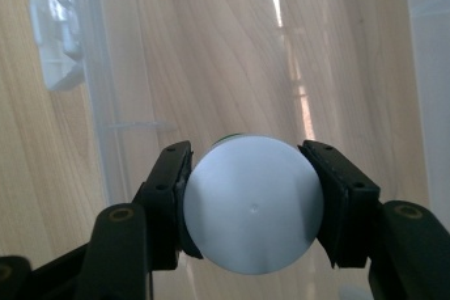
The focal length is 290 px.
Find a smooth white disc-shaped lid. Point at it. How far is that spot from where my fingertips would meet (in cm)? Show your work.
Where the fingertips would meet: at (245, 159), depth ~ 11.2 cm
Smooth white disc-shaped lid: at (253, 202), depth ~ 7.3 cm
Ahead = object depth - fingertip depth = 7.3 - 11.2 = -3.9 cm
Right of the fingertips ~ -0.1 cm
Down from the fingertips ~ 0.9 cm
Total distance = sqrt(ahead**2 + right**2 + down**2) = sqrt((-3.9)**2 + (-0.1)**2 + 0.9**2) = 4.0 cm
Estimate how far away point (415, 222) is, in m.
0.062
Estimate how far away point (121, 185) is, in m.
0.201
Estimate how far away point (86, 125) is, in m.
0.197
